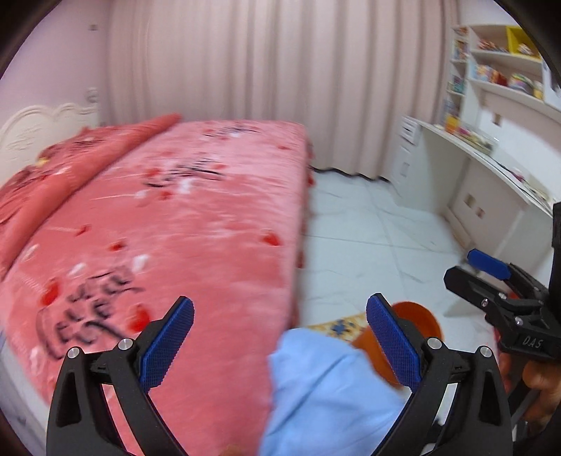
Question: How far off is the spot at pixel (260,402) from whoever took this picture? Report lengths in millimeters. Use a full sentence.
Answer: As far as I can tell, the spot at pixel (260,402) is 228 millimetres from the camera.

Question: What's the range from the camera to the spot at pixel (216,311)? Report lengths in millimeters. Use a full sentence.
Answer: The spot at pixel (216,311) is at a depth of 304 millimetres.

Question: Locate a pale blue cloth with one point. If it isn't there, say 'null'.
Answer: (330,389)

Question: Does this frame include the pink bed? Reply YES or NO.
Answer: YES

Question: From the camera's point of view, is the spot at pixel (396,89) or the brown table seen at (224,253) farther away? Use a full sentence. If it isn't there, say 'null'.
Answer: null

